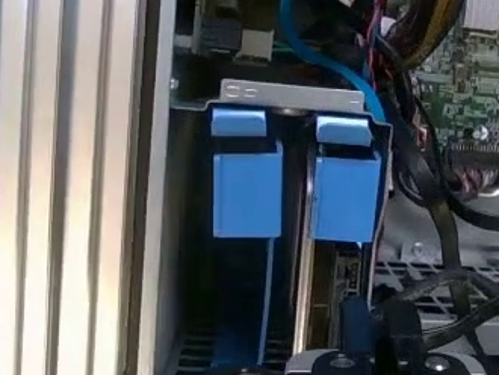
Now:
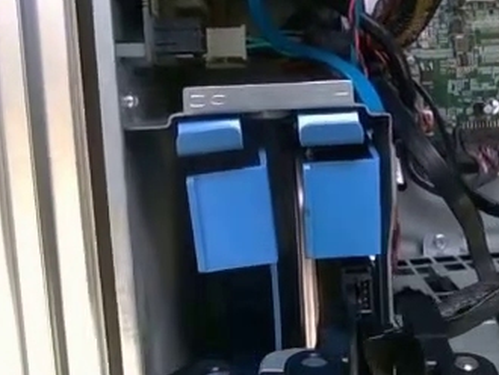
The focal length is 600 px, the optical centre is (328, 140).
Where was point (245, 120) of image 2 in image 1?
[269, 113]
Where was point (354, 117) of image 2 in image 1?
[364, 123]
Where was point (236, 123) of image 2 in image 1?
[262, 114]
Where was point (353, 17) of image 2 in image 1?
[370, 37]
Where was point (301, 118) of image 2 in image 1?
[320, 118]
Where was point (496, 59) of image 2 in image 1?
[490, 91]
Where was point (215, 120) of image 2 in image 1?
[244, 109]
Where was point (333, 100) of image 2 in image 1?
[347, 106]
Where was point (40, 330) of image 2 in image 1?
[39, 282]
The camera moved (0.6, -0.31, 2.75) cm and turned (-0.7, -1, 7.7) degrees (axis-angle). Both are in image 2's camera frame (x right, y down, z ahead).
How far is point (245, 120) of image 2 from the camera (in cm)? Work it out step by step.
Match in image 1: (269, 113)
Lens distortion: small
Corrected for the turn = (269, 113) rotated by (0.7, 1, -7.7) degrees = (276, 113)
Shift in x = 276 - 245 = 31 px
Pixels from centre = 276 - 328 = -52 px
Depth = (focal length · move right - pixels from centre · move ahead) / shift = (600 · 0.6 - (-52) · 2.75) / 31 = (360 - (-143)) / 31 = 503 / 31 = 16.2 cm
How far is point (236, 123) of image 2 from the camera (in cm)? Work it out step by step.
Match in image 1: (262, 114)
Lens distortion: small
Corrected for the turn = (262, 114) rotated by (0.7, 1, -7.7) degrees = (269, 115)
Shift in x = 269 - 236 = 33 px
Pixels from centre = 269 - 328 = -59 px
Depth = (focal length · move right - pixels from centre · move ahead) / shift = (600 · 0.6 - (-59) · 2.75) / 33 = (360 - (-162.25)) / 33 = 522.25 / 33 = 15.8 cm
